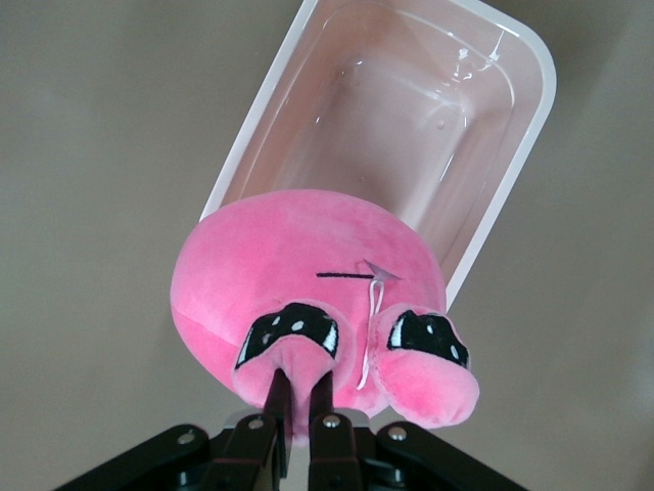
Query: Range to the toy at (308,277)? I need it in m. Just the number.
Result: 0.199
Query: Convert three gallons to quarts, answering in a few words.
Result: 12 quarts.
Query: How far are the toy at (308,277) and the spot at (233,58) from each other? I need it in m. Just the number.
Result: 0.385
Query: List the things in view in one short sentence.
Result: A pink plush toy held by a black gripper and an empty whitish plastic tub are on a plain grey surface.
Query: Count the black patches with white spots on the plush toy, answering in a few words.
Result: Two black patches.
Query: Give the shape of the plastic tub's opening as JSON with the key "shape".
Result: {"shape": "rounded rectangle"}
